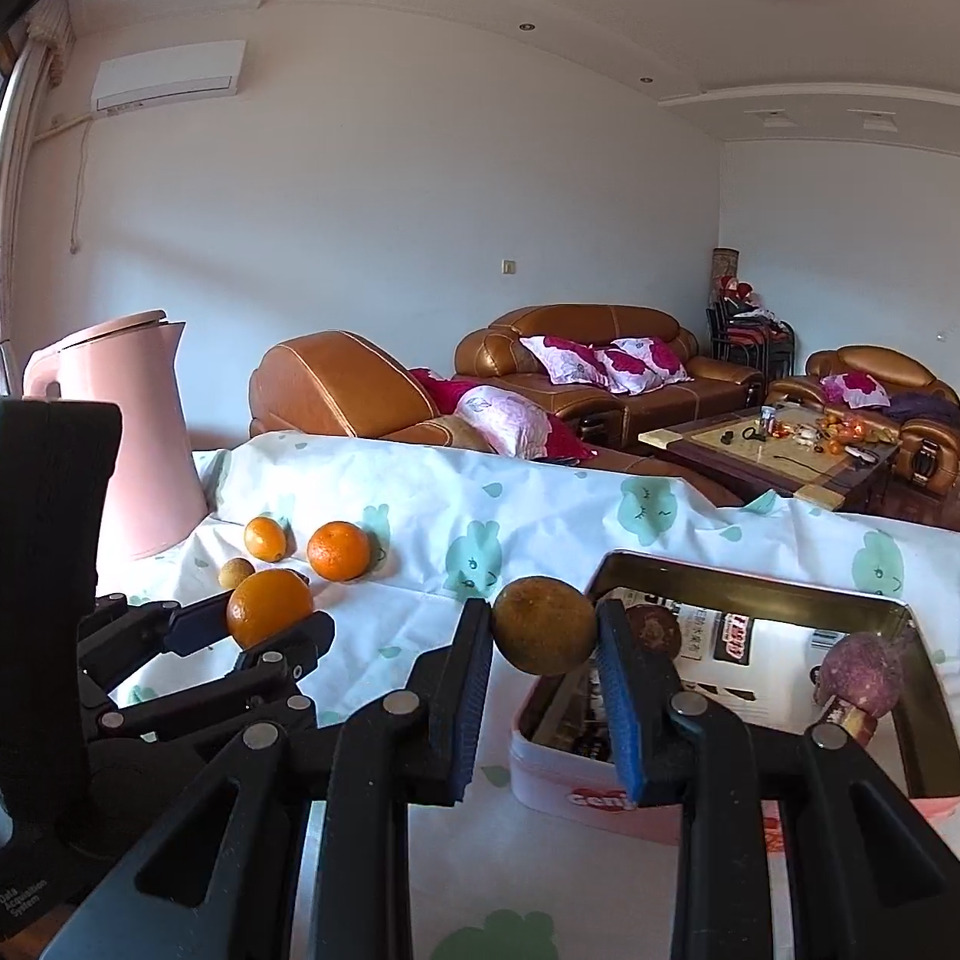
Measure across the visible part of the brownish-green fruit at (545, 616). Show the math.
Physical size ≈ 2.6 cm
Endpoints: (545, 576), (545, 676)
Size in pixels = 676 - 576 = 100 px
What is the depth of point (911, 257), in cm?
268.7
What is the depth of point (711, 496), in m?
1.40
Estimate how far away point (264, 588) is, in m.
0.16
